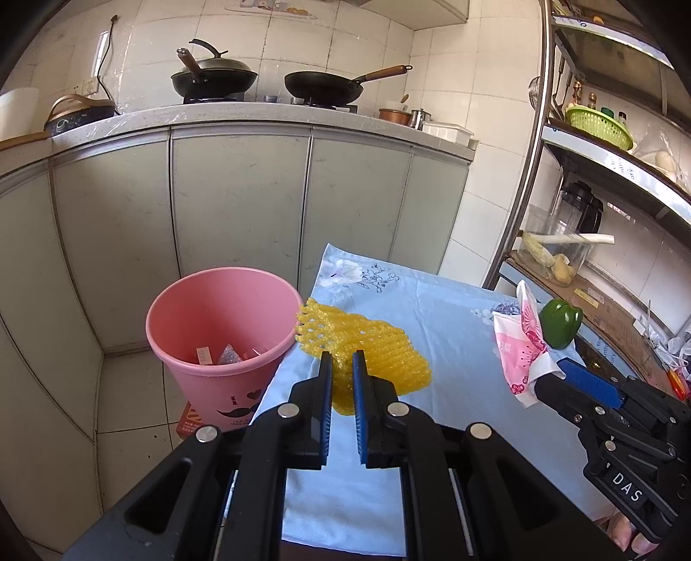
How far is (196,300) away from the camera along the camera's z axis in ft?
1.300

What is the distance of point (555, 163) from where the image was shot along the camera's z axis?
26.64 inches

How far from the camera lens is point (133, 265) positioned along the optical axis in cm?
58.8

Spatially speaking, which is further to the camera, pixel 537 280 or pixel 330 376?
pixel 537 280

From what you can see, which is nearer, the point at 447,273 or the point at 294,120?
the point at 294,120

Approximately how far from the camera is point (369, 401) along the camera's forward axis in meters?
0.083

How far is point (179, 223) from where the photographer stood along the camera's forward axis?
613 millimetres

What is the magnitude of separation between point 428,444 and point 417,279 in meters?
0.431

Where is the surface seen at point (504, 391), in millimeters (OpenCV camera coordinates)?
(214, 131, 291)

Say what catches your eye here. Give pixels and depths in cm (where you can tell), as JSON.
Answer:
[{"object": "pink plastic bin", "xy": [172, 345], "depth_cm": 32.9}, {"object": "yellow foam fruit net", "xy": [366, 348]}]

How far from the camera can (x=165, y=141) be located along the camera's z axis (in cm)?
47.2

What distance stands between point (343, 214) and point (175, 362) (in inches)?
29.20

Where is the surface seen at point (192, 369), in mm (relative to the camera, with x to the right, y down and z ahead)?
(-158, 79, 238)

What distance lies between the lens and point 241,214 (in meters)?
0.700

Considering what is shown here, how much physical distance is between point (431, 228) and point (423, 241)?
6.9 cm

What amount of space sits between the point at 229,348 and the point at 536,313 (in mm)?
428

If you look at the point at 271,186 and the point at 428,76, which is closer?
the point at 271,186

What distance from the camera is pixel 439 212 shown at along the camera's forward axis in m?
1.096
